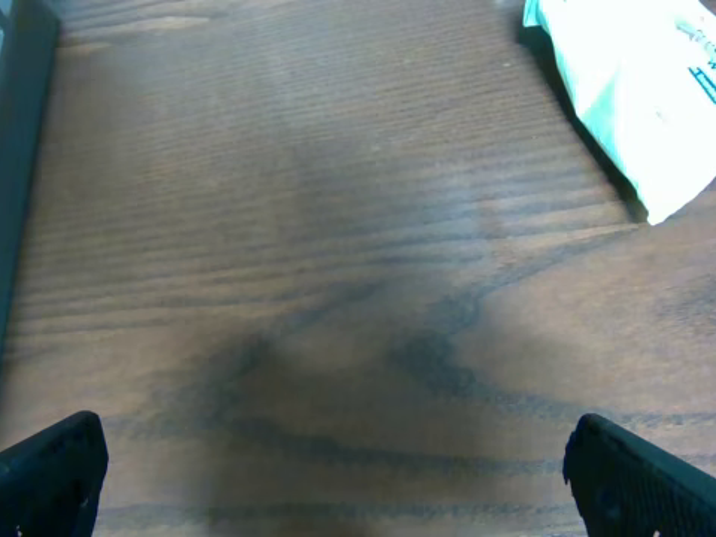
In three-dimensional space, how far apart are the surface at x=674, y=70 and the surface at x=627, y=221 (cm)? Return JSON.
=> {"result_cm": 6.0}
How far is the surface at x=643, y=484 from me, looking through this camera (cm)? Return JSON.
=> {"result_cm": 7.1}
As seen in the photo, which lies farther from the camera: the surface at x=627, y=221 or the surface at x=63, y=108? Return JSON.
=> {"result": "surface at x=63, y=108"}
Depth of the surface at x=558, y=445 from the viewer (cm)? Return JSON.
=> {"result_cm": 17.2}
